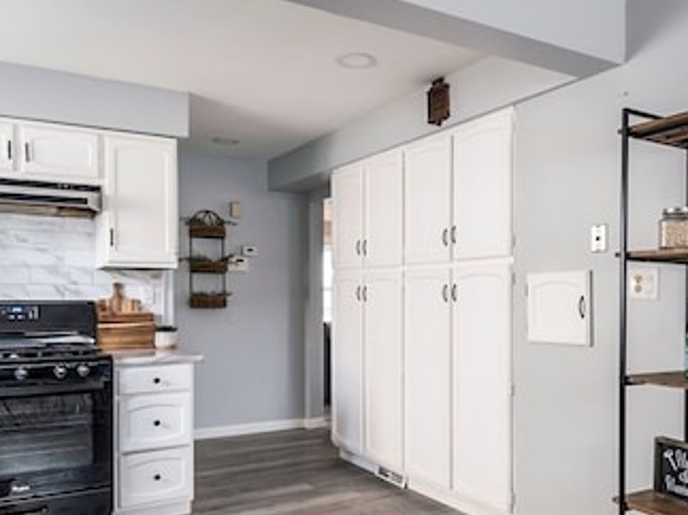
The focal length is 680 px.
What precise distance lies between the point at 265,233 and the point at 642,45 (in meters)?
3.94

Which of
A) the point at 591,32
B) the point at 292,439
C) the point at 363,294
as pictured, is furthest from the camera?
the point at 292,439

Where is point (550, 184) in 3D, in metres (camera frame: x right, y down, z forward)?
(0.95, -0.33, 3.09)

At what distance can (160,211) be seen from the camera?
164 inches

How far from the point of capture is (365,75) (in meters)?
3.79

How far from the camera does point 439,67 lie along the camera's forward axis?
3623 millimetres

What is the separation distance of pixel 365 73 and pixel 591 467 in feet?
7.56

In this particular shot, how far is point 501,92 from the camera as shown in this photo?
11.1 feet

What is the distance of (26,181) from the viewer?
3.81 meters

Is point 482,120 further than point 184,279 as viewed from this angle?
No

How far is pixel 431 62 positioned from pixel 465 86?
22 cm

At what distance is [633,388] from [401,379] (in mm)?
1804

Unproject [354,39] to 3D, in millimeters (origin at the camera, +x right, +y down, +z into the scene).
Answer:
(60, -993, 3251)

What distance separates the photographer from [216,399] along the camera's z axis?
5804 mm

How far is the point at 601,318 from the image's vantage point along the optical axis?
9.16 ft

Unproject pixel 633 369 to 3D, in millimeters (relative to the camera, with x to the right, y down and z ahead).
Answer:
(1173, 453, 2641)

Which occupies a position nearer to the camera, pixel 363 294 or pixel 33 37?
pixel 33 37

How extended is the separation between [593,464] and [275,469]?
255cm

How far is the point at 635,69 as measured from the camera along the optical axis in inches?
107

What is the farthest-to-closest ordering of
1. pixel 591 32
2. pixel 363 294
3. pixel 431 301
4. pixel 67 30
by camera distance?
pixel 363 294 > pixel 431 301 > pixel 67 30 > pixel 591 32

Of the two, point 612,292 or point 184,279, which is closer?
point 612,292

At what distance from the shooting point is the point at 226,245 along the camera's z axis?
5936 millimetres

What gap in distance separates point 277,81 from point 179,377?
5.65ft
